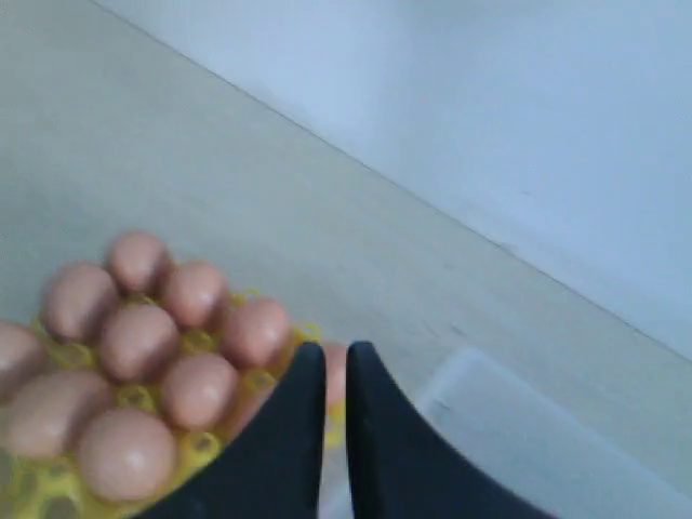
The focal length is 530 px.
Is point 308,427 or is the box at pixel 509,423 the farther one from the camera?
box at pixel 509,423

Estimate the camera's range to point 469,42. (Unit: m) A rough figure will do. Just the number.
0.44

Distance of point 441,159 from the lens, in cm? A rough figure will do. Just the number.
51

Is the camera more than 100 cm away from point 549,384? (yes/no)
no

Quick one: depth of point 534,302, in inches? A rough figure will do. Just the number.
18

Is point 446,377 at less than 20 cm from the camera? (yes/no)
no

